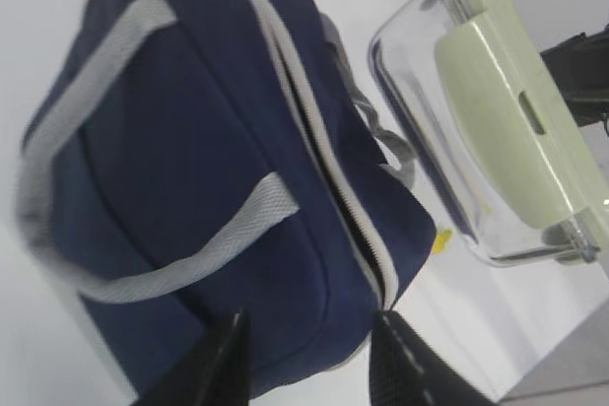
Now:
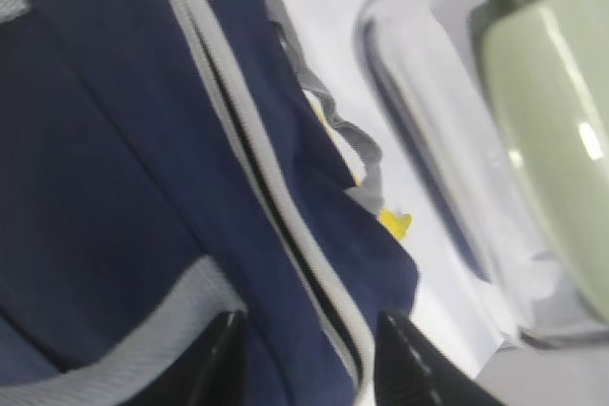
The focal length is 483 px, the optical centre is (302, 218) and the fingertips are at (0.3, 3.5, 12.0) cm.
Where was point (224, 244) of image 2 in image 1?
[286, 169]
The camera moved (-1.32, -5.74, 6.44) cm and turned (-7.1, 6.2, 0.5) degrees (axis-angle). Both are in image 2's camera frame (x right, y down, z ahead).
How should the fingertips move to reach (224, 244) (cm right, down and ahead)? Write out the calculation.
Match in image 1: (286, 169)
Lens distortion: small
Without the rotation = (286, 169) rotated by (7.1, -6.2, -0.5) degrees = (232, 107)
Parallax in y = 107 - 244 = -137 px
Pixels from centre = 107 - 218 = -111 px
Depth = (focal length * move down - pixels from centre * move ahead) / parallax = (483 * (-5.74) - (-111) * 6.44) / (-137) = (-2772.42 - (-714.84)) / (-137) = -2057.58 / (-137) = 15.0 cm
Right of the camera = (x - centre x) * depth / focal length = (224 - 302) * 15.0 / 483 = -2.4 cm
Down from the camera = (y - centre y) * depth / focal length = (244 - 218) * 15.0 / 483 = 0.8 cm
From the fingertips = (right, down, depth) - fingertips = (-2.4, 0.8, 15.0) - (0.3, 3.5, 12.0) = (-2.7, -2.7, 3.0) cm
Between the fingers? no
